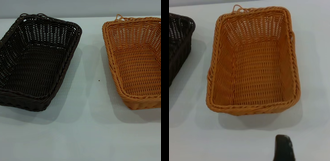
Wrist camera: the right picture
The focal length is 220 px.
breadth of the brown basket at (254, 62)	19.0 cm.
